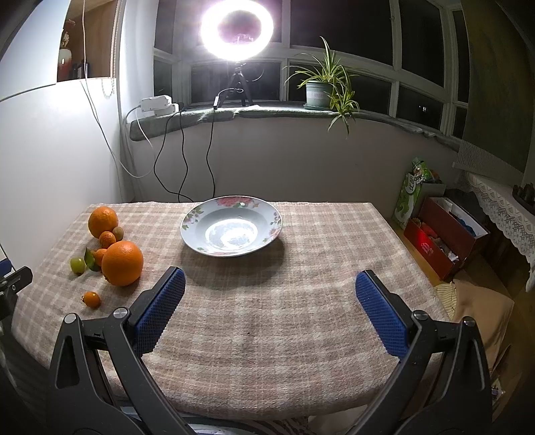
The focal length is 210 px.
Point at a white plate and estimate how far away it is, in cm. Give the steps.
Position in the image: (225, 225)
Opposite edges: (181, 226), (281, 226)
Apparent size = 281 - 181 = 100 px
Physical size ≈ 17.5 cm
Distance from the camera = focal length · physical size / apparent size = 210 · 17.5 / 100 = 36.8 cm
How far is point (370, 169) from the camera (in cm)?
74.7
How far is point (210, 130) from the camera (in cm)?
63.8
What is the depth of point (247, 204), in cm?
41.8
